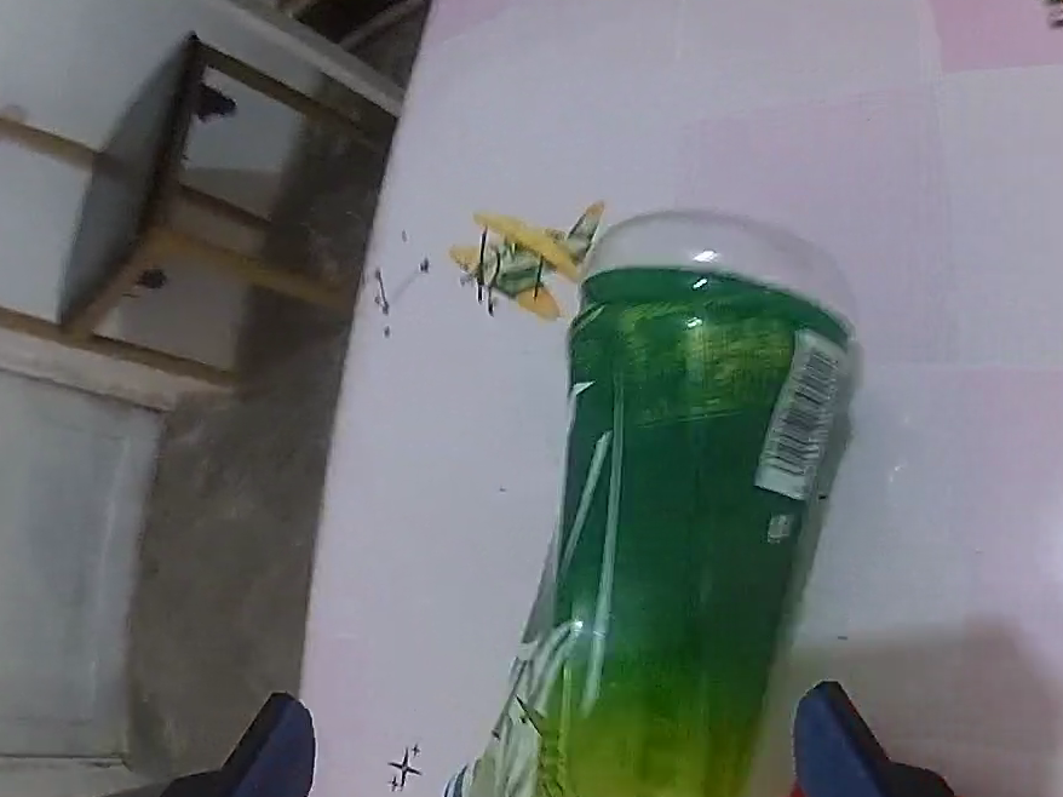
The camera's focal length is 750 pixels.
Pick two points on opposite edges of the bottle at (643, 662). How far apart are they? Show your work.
Actual size ≈ 5.6 cm
Edges: (524, 633), (766, 692)
Apparent size = √((766 − 524)² + (692 − 633)²) = 249 px
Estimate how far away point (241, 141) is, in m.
1.24
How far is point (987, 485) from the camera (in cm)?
16.9
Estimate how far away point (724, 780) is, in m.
0.15
